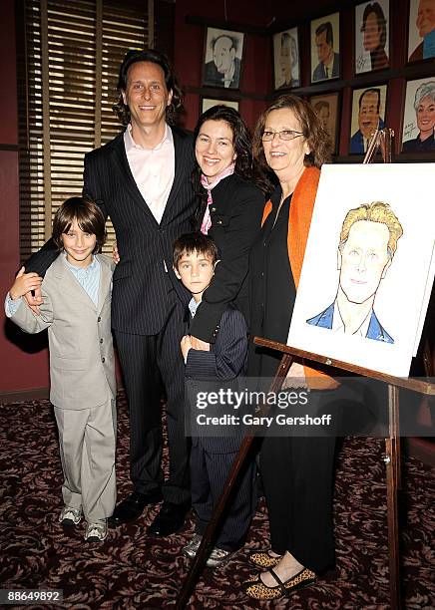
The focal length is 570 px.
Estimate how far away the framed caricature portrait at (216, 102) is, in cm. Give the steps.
Edge pixels: (201, 105), (238, 105)
True size ~ 27.1 cm
Size in pixels = 238 - 201 = 37 px
Depth = focal length * true size / size in pixels = 570 * 27.1 / 37 = 417.5 cm
